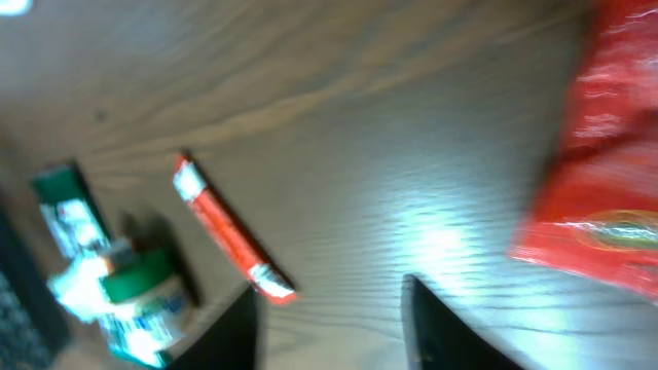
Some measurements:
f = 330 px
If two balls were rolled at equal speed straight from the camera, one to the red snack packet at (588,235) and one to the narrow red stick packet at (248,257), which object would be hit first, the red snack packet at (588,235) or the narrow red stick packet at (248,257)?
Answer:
The red snack packet
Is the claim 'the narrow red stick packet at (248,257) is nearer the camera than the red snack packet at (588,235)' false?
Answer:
Yes
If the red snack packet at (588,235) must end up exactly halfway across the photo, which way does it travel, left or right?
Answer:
Left
